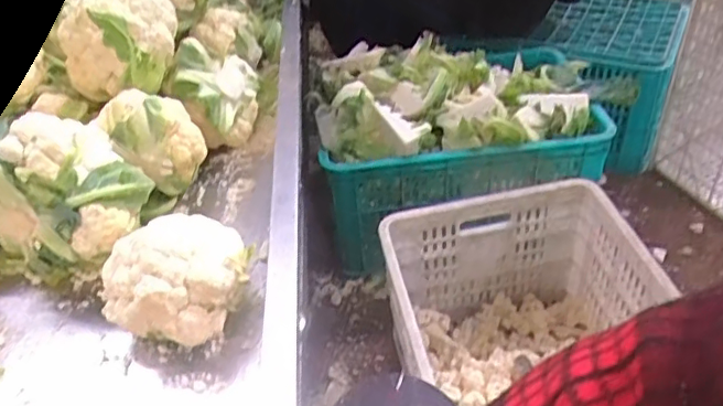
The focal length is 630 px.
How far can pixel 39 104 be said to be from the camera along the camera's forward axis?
2.852ft

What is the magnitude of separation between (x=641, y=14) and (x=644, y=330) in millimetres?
1445

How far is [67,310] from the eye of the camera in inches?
29.32

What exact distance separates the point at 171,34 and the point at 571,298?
76.2 cm

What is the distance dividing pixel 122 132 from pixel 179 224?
7.64 inches

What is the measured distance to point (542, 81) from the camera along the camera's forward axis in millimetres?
1175

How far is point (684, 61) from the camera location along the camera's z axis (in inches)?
47.22

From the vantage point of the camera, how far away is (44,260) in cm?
73.1

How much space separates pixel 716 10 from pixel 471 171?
51.5cm

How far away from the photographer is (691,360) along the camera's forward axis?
0.748ft

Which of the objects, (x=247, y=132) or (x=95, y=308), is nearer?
(x=95, y=308)

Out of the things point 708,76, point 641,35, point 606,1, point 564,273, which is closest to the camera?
point 564,273

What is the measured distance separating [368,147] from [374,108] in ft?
0.23

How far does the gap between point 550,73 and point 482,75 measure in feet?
0.52

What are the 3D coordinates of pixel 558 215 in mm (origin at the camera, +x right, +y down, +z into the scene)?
(309, 20, 986)

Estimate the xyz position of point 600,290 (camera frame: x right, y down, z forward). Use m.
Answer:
(0.395, 0.145, 1.039)

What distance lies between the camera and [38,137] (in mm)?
704

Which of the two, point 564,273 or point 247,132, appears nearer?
point 247,132

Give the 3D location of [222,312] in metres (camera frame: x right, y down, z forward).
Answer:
(-0.146, 0.115, 0.658)

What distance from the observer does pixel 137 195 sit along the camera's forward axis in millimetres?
741

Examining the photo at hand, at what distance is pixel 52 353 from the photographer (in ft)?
2.27

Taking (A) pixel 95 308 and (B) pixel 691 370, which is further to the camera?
(A) pixel 95 308

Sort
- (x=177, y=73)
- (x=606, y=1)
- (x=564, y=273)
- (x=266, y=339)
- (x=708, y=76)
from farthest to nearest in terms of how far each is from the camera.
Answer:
(x=606, y=1) > (x=708, y=76) > (x=564, y=273) > (x=177, y=73) > (x=266, y=339)
